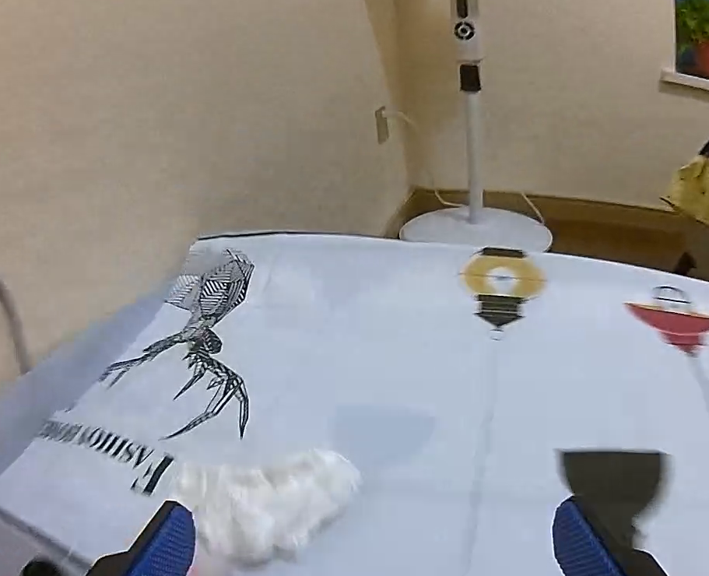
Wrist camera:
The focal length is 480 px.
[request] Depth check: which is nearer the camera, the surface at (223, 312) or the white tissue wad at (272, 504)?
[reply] the white tissue wad at (272, 504)
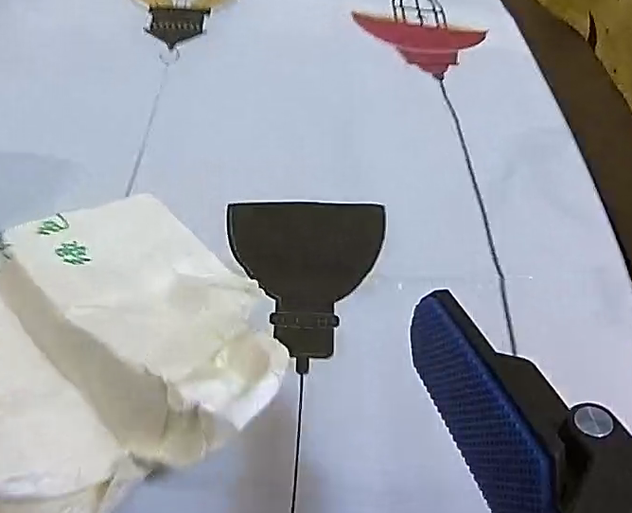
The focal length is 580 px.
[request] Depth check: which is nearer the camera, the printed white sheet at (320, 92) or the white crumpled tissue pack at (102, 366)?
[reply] the white crumpled tissue pack
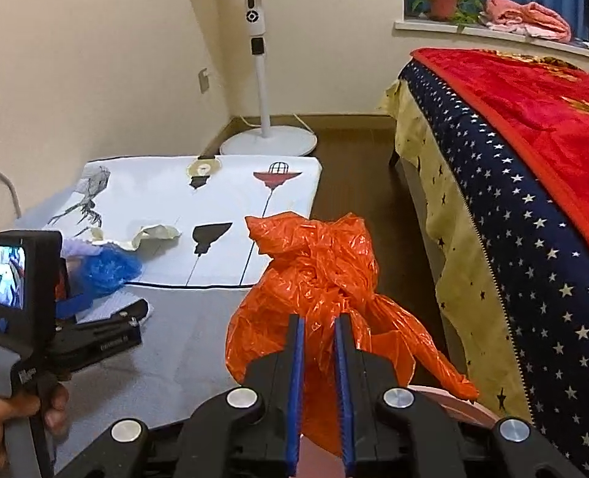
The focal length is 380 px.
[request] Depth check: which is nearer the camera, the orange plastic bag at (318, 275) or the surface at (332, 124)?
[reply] the orange plastic bag at (318, 275)
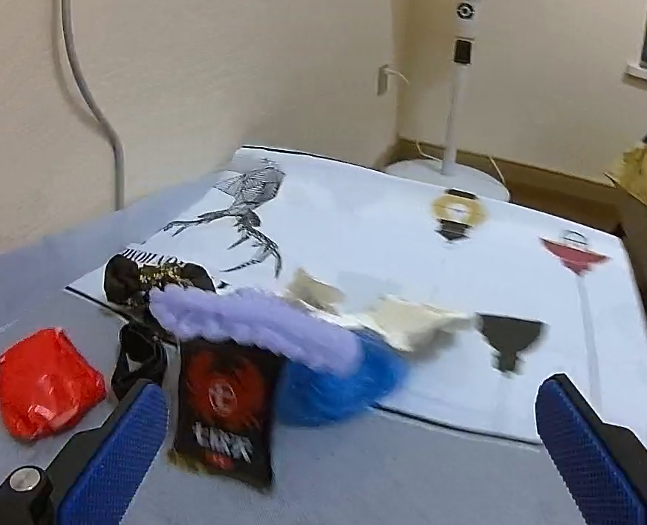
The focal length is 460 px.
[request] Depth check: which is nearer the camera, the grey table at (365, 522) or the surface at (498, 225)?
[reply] the grey table at (365, 522)
